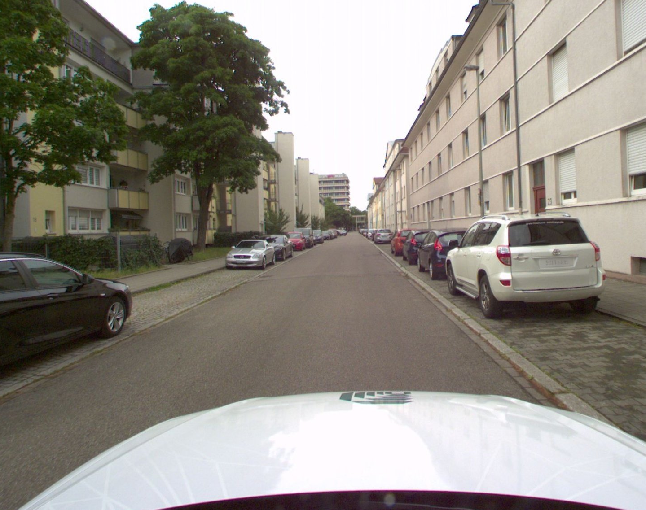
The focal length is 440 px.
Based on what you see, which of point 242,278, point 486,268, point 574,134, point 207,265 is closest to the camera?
point 486,268

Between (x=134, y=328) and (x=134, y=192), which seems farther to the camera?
(x=134, y=192)

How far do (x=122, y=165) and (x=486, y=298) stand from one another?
2898 cm

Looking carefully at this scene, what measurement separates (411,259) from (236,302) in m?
9.31

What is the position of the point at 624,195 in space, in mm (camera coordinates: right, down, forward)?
(6696, -1283, 8964)

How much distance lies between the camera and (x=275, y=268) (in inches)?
778

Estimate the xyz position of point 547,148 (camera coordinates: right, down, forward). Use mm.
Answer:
(6839, -3193, 12471)

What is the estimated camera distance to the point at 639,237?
8.50 metres

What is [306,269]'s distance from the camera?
17703mm

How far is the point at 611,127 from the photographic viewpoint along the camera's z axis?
9.15 m

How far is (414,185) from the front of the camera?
41.9m

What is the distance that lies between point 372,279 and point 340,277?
3.76 ft

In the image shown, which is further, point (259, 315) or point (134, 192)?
point (134, 192)

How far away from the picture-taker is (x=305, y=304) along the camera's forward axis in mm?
9118

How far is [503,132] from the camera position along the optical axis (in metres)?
16.6

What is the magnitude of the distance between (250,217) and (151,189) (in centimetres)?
1114

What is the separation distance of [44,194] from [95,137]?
10.1m

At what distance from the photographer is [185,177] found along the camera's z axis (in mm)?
35599

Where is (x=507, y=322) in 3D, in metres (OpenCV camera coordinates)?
(2.87, 1.03, 6.56)

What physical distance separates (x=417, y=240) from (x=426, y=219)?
18812 mm

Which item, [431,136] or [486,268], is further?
[431,136]

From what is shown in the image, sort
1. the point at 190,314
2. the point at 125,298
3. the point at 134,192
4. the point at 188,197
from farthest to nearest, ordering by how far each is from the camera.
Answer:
1. the point at 188,197
2. the point at 134,192
3. the point at 190,314
4. the point at 125,298

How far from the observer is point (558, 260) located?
594 centimetres
